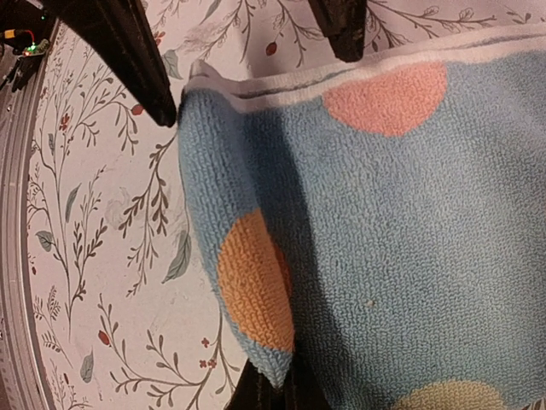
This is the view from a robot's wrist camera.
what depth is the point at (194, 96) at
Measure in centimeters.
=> Estimated at 8 centimeters.
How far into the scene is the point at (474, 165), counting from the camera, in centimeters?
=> About 8 centimeters.
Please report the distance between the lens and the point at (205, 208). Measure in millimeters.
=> Around 80 millimeters.
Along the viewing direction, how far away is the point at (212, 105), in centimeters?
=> That's 9 centimeters.
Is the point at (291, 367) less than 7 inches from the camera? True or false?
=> true
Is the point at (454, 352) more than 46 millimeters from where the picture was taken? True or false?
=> true
